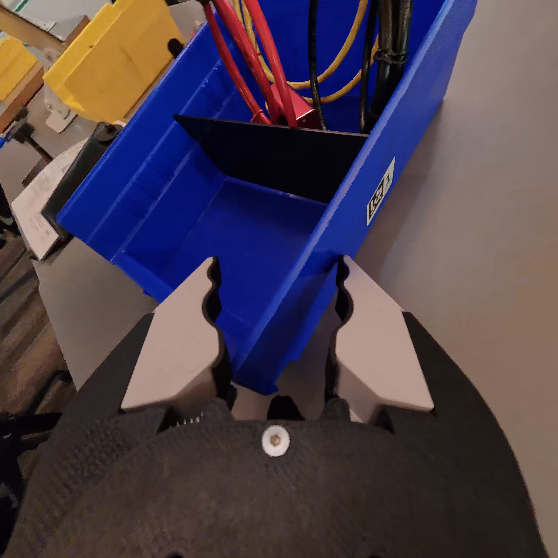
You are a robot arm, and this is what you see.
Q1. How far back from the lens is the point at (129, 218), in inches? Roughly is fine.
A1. 9 in.

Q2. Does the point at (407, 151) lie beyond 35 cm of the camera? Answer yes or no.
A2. No.

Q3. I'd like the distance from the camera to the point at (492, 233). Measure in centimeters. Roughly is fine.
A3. 16 cm.

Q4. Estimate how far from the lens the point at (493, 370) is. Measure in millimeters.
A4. 133 mm.

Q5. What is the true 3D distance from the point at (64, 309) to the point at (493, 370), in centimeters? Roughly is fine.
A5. 47 cm.

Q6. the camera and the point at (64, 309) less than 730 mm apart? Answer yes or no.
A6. Yes.

